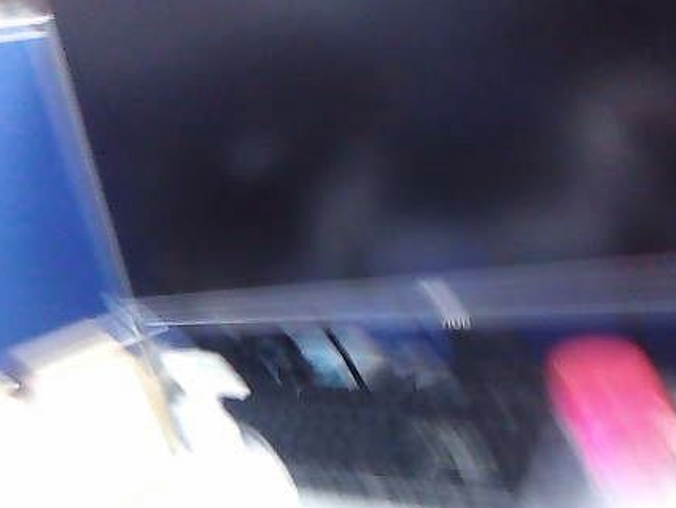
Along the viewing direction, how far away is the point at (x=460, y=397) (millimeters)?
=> ~618 millimetres
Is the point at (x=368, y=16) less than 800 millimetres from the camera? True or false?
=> True
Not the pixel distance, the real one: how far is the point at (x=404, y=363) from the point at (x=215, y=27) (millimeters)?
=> ~357 millimetres
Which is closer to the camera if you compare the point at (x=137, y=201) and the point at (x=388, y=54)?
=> The point at (x=388, y=54)
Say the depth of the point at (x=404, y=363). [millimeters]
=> ~711 millimetres
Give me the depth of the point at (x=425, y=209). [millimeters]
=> ~542 millimetres
